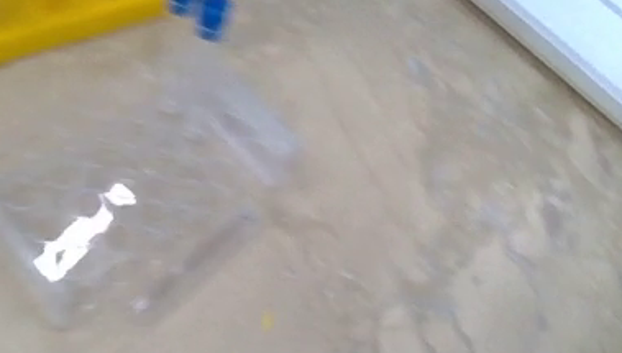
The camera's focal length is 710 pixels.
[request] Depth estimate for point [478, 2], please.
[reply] 46.7 cm
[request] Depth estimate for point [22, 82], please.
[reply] 34.6 cm
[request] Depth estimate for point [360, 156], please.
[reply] 38.0 cm
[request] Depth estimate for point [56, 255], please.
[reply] 30.0 cm
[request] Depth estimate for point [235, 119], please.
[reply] 36.7 cm
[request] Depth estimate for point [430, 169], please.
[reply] 38.8 cm
